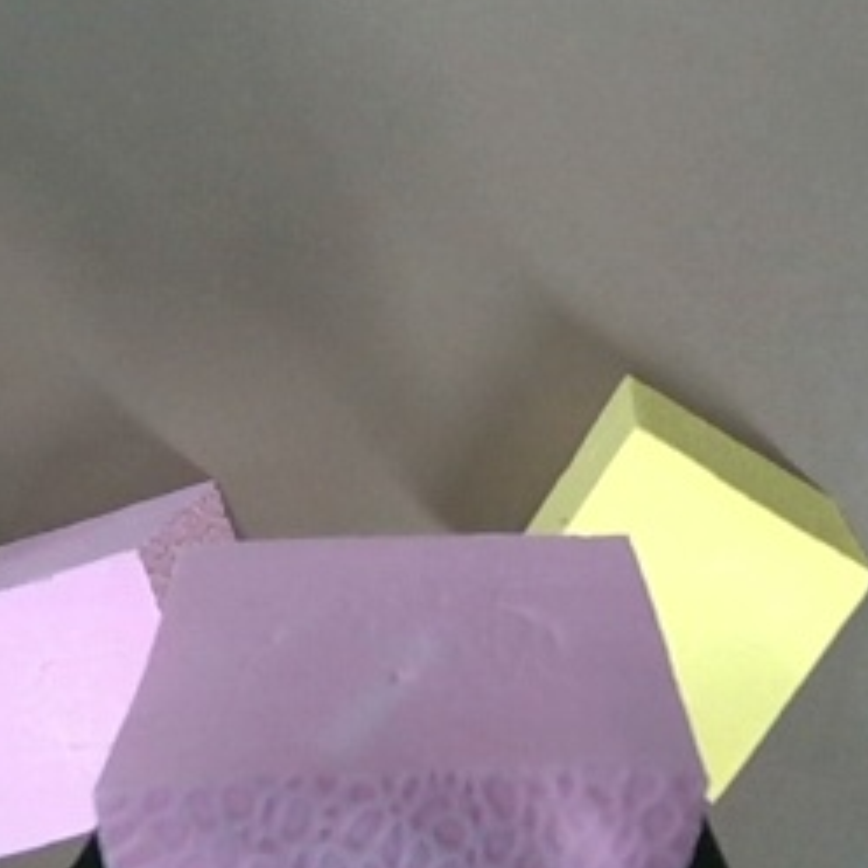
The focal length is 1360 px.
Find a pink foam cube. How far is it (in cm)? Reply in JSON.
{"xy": [404, 785], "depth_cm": 12.4}
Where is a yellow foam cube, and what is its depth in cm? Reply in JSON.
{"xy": [754, 568], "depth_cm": 28.4}
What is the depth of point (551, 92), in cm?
33.1
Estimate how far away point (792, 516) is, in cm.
29.0
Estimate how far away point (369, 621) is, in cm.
15.1
